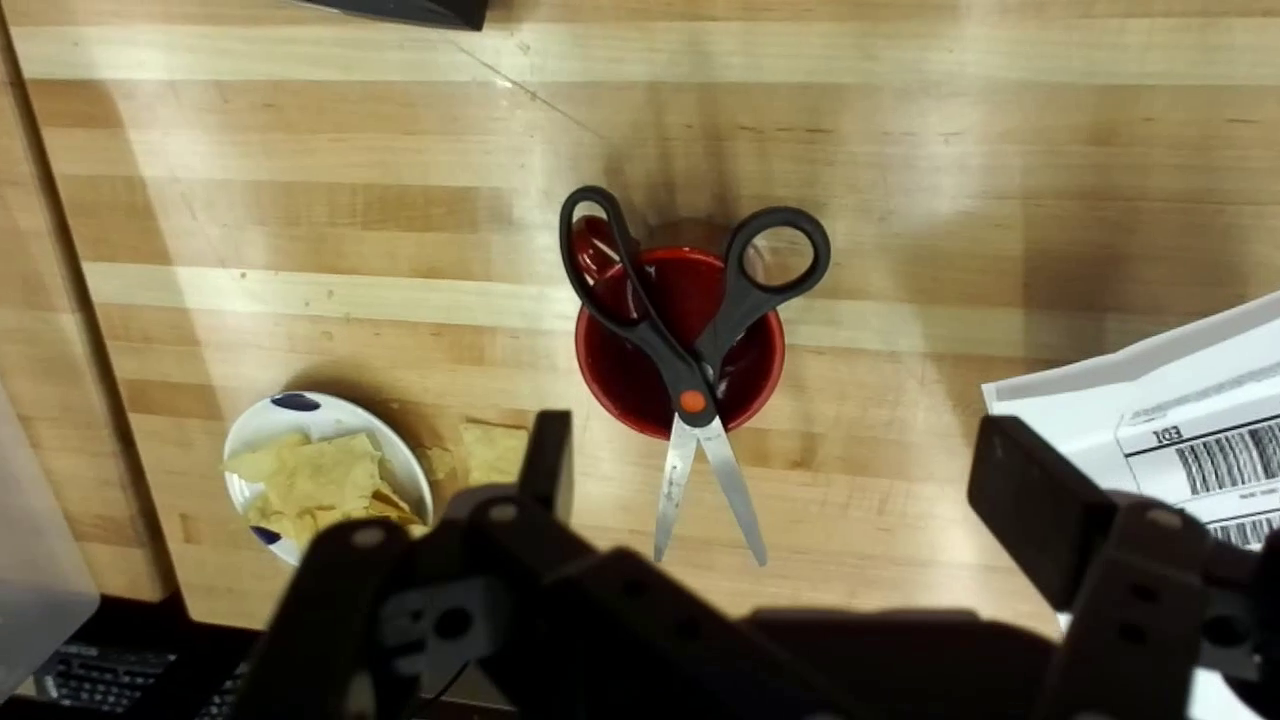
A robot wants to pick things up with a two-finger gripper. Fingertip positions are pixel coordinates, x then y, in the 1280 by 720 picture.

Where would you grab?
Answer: [[572, 387], [756, 412]]

